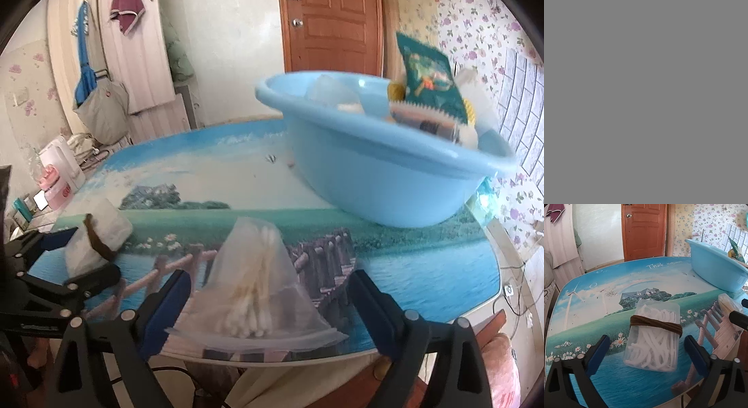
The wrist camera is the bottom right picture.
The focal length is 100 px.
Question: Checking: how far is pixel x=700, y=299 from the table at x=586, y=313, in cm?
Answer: That's roughly 21.2 centimeters.

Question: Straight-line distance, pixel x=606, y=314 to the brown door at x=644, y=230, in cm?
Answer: About 172.6 centimeters.

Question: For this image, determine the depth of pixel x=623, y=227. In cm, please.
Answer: Close to 109.3 centimeters.

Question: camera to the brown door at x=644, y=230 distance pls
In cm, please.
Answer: Around 127.5 centimeters.

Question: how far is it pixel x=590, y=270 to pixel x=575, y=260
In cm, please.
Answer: The distance is about 68.9 centimeters.

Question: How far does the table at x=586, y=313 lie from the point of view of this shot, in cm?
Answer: Around 14.3 centimeters.

